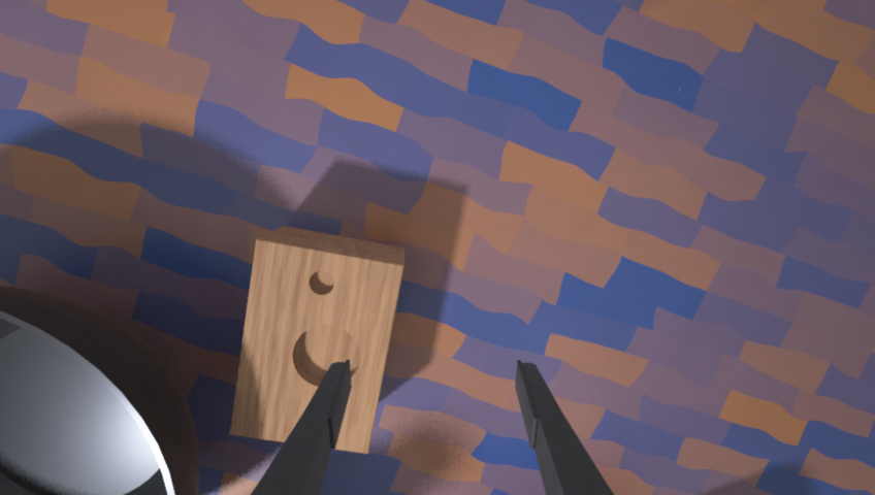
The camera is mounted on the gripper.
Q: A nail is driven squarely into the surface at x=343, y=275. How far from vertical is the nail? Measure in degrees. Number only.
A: 0
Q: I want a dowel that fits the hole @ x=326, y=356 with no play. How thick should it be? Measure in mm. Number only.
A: 32
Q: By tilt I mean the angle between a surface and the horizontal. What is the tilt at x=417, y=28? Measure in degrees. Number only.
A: 0
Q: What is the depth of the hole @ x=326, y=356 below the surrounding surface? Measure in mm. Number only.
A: 7
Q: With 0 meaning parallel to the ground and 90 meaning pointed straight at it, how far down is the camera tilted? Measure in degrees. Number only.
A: 79
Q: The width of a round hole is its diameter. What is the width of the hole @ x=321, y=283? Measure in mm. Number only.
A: 12
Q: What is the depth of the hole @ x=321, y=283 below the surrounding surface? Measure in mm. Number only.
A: 5
